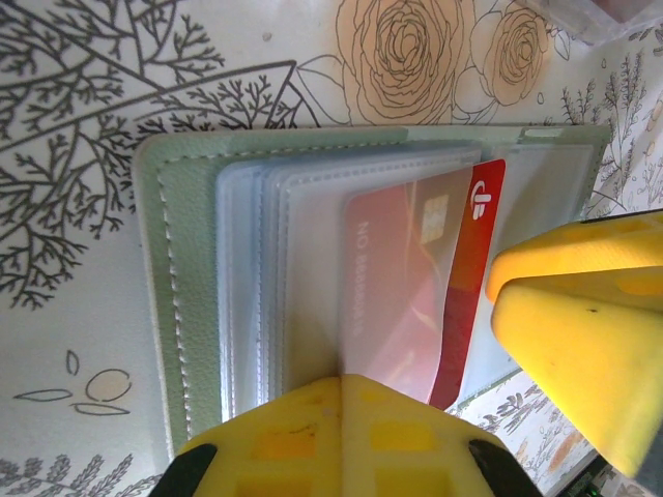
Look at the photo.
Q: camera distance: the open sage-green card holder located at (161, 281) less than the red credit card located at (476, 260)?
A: Yes.
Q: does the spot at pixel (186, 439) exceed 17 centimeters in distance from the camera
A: No.
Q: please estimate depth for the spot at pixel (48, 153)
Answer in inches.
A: 2.2 inches.
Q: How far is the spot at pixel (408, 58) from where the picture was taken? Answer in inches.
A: 3.4 inches.
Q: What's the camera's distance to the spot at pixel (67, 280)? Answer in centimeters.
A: 6.3 centimeters.
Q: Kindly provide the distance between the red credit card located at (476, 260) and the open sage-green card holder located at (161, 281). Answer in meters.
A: 0.085 meters.
